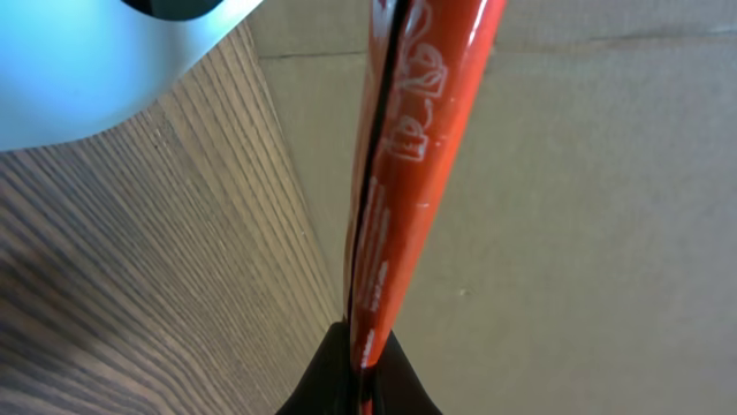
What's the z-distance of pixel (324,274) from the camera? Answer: 279 mm
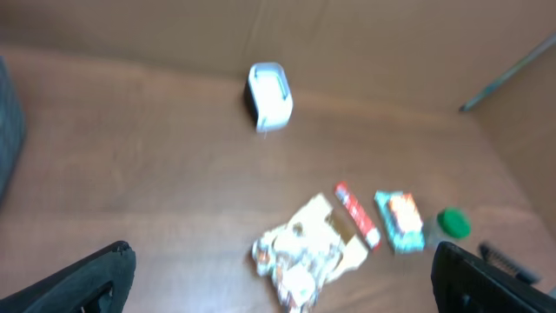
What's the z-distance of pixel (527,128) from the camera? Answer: 866 mm
